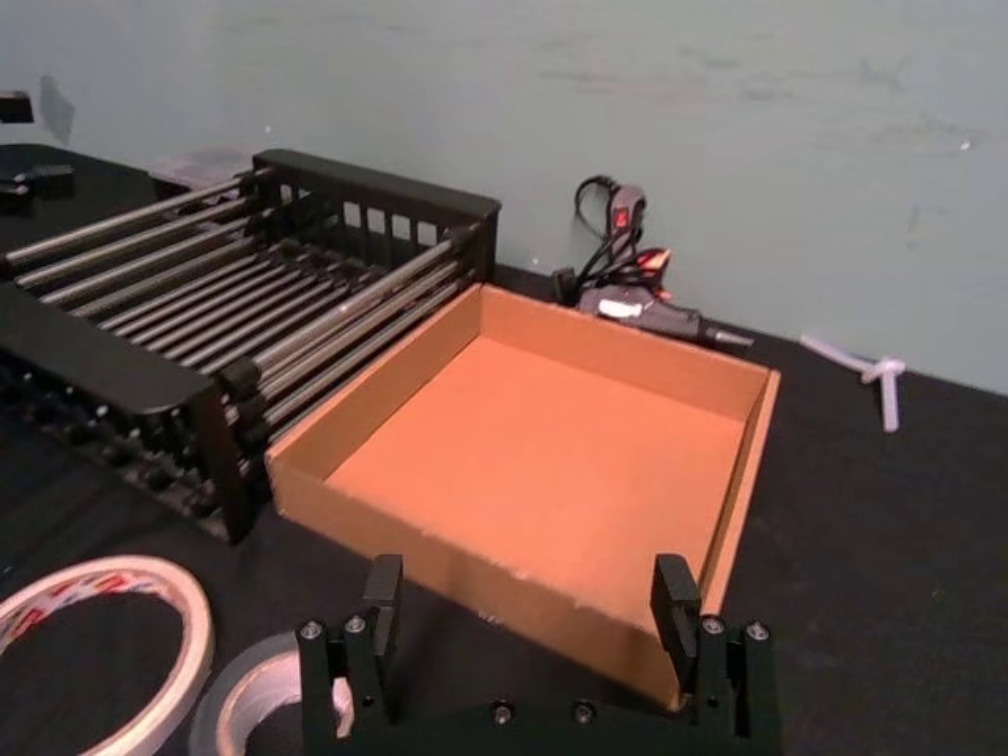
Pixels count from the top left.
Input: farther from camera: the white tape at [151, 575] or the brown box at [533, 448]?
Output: brown box
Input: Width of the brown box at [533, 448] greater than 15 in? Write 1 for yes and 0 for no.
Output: 0
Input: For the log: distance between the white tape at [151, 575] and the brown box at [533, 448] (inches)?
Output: 7.6
